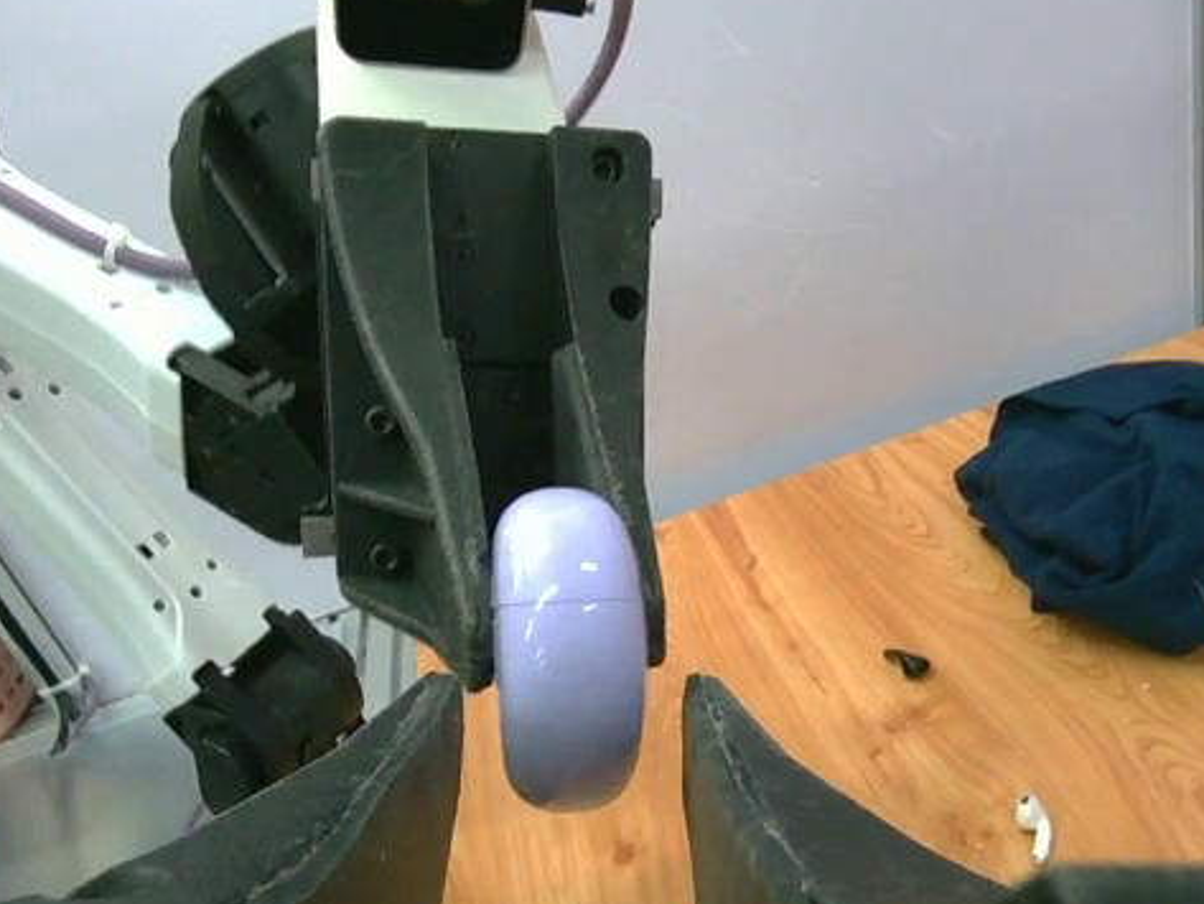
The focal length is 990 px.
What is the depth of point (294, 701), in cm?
48.8
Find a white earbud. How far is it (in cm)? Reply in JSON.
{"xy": [1032, 816], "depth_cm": 44.5}
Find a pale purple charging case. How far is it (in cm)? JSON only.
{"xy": [574, 653], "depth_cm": 13.3}
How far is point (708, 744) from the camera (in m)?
0.114
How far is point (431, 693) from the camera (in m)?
0.134
